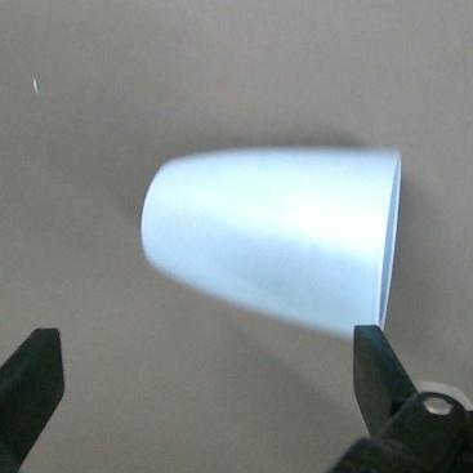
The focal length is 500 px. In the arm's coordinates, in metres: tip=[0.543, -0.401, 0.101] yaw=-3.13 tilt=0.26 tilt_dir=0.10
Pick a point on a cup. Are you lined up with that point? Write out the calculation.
Cup: pixel (277, 237)
Going straight down, the gripper lands at: (249, 300)
Gap right in the image ≈ 0.014 m
Gap up in the image ≈ 0.030 m
Image right, in the arm's axes = (cos(yaw), sin(yaw)) = (cos(-3.13), sin(-3.13)) = (-1.000, -0.012)
Image up, in the arm's axes = (-sin(yaw), cos(yaw)) = (0.012, -1.000)
Move = gap right · image right + gap up · image up = 0.014 · (-1.000, -0.012) + 0.030 · (0.012, -1.000) = (-0.014, -0.030) m
Goal = tip + move = (0.543, -0.401) + (-0.014, -0.030) = (0.529, -0.431) m
Length of the move = √((-0.014)² + (-0.030)²) = 0.033 m
Lined up (within 0.02 m)? 0.033 ≥ 0.02, so no
